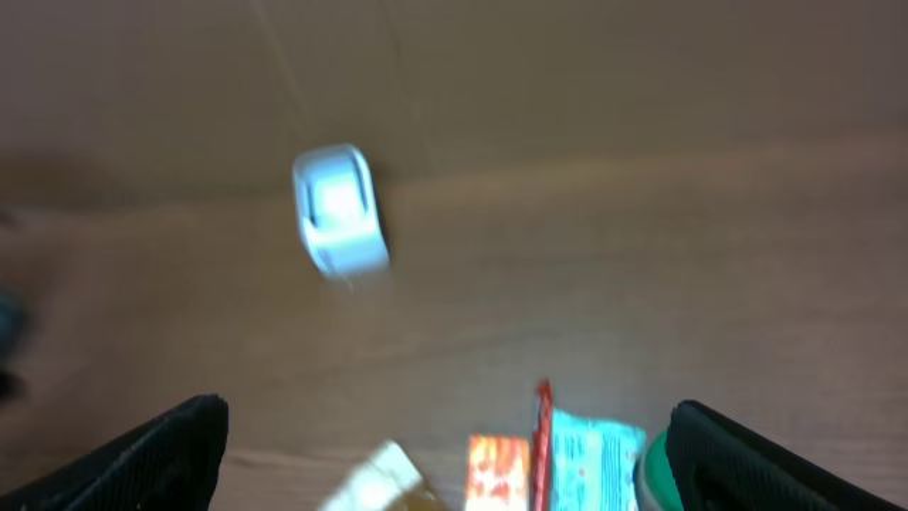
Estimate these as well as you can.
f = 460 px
<question>How far does the red bar wrapper at (544, 391) sit from the gripper fingertips? Answer in metres.</question>
<answer>around 0.343 meters</answer>
<question>Which vertical adjustment, up or down in the camera picture, aims the jaws straight at the orange box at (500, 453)?</question>
<answer>down</answer>
<question>Report the horizontal and vertical correction that brings the gripper in line with the pale blue packet. Answer in metres.</question>
<answer>right: 0.120 meters, then down: 0.229 meters</answer>
<question>Tell me how much farther the gripper must advance to line up with the orange box. Answer in metres.</question>
<answer>around 0.211 meters</answer>
